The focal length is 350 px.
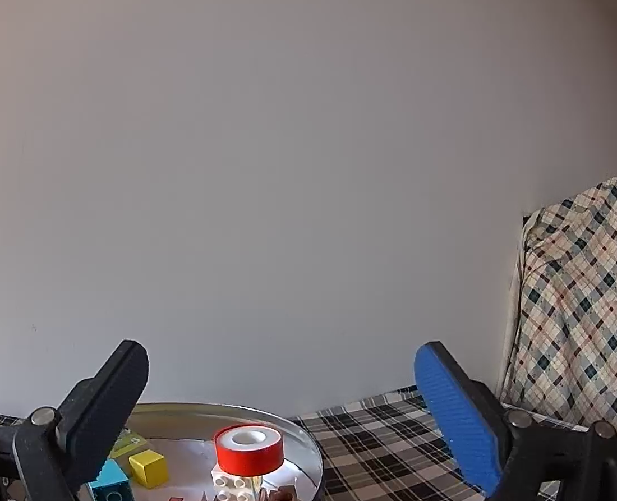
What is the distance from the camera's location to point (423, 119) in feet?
1.82

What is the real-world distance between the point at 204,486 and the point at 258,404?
0.18 meters

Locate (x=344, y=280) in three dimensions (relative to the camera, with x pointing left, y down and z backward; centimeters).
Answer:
(-5.2, 4.3, -49.4)

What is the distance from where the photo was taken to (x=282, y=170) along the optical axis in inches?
18.59

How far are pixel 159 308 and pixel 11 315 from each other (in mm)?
228

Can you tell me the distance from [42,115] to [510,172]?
2.819 ft

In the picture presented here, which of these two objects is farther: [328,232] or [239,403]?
[328,232]

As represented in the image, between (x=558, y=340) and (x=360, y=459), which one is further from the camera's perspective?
(x=558, y=340)

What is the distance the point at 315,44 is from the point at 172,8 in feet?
0.80

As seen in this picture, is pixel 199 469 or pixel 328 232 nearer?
pixel 199 469

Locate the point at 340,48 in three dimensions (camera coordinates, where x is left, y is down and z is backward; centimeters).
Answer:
(-6.0, -33.8, -50.7)

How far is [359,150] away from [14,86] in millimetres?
565

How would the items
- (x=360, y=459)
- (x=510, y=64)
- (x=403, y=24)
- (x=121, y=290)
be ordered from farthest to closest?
(x=510, y=64)
(x=403, y=24)
(x=121, y=290)
(x=360, y=459)

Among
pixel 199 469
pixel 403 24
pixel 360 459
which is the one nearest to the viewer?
pixel 199 469

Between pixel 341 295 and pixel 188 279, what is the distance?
214 millimetres

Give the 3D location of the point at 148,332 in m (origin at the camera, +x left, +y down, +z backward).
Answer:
(0.206, 0.108, -0.403)

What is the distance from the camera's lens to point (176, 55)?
0.42 meters

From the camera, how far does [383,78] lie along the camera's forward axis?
1.746ft

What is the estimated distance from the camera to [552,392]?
0.47 metres

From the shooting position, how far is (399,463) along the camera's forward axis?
30.1 cm

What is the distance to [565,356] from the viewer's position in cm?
47.6

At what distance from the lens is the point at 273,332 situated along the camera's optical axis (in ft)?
1.49

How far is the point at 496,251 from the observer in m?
0.60
